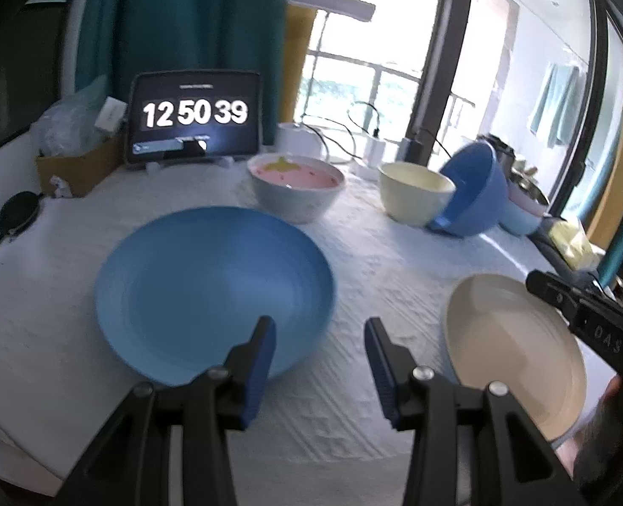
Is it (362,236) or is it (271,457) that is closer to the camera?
(271,457)

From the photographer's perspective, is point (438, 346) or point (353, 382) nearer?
point (353, 382)

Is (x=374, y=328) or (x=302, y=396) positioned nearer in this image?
(x=374, y=328)

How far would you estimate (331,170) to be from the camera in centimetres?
33.7

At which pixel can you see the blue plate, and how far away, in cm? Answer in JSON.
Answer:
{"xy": [213, 291], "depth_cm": 20.3}

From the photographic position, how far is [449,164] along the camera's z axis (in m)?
0.388

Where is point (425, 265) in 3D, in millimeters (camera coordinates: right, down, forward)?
(138, 15, 293)

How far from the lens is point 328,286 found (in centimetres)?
20.6

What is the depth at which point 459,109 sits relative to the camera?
6.084 ft

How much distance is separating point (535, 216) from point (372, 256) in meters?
0.392

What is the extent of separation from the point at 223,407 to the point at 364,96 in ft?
7.287

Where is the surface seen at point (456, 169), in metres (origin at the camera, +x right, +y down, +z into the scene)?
(0.247, -0.145, 0.379)

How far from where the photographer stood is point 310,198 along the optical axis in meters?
0.269

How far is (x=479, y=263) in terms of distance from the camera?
31.8cm

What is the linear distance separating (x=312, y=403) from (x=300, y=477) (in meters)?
0.052

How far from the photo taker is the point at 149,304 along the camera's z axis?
0.567 ft

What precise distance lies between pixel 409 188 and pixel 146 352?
13.08 inches

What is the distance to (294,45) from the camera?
372mm
